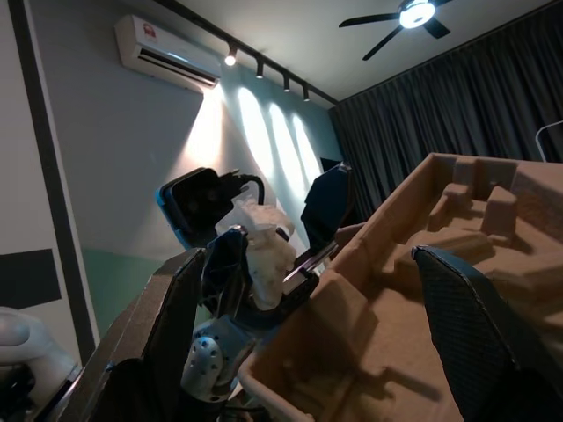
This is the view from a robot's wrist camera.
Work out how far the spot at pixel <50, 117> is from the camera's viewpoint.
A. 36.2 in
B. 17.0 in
A.
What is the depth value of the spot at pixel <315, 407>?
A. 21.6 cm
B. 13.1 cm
A.
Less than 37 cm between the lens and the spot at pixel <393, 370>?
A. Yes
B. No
A.
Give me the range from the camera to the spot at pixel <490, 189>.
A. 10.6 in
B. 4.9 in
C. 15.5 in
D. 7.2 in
C.
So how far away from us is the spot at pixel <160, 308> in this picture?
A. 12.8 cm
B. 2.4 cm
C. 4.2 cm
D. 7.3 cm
D.
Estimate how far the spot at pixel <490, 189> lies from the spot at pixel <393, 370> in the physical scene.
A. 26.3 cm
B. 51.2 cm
A.
